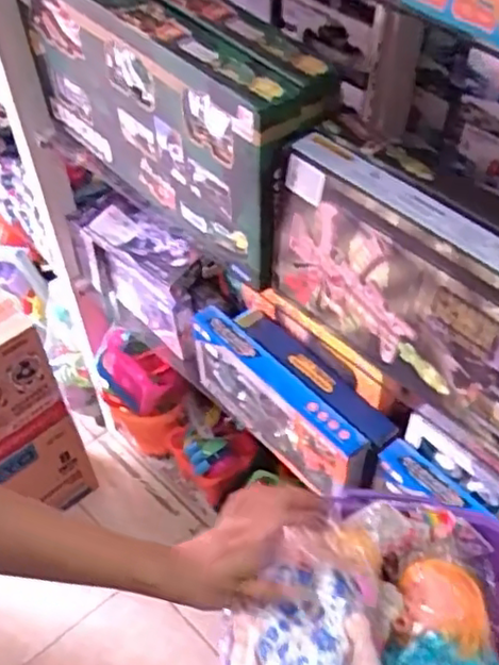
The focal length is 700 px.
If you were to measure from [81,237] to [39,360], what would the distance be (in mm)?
246

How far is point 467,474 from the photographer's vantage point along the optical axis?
2.966 ft

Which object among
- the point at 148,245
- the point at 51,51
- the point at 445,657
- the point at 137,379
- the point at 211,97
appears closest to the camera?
the point at 445,657

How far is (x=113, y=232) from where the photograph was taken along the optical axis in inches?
49.93

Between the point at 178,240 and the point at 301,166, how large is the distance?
43.2cm

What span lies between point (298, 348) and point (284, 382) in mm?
77

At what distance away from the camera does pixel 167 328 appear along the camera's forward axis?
1.278 metres

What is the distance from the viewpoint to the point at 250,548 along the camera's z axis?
24.19 inches

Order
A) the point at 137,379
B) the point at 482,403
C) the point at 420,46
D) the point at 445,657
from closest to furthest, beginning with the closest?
1. the point at 445,657
2. the point at 482,403
3. the point at 420,46
4. the point at 137,379

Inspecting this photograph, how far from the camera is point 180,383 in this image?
58.98 inches

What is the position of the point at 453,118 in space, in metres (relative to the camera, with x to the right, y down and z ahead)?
(0.284, -0.288, 1.034)

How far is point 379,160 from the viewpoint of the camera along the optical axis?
79.9 cm

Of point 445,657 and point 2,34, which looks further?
point 2,34

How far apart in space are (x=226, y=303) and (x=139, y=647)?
2.667 ft

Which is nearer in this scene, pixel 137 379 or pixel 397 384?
pixel 397 384

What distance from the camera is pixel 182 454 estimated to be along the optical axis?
1554 millimetres

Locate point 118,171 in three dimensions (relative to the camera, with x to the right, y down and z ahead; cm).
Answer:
(-19.4, -23.2, 111.3)

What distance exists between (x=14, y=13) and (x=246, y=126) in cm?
50.8

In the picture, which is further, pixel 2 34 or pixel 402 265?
pixel 2 34

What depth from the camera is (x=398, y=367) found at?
831 mm

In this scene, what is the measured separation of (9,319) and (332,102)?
78.5cm

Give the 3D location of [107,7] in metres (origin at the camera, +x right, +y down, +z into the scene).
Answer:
(-0.168, -0.379, 0.931)

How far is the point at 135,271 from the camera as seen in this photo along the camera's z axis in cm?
126.4
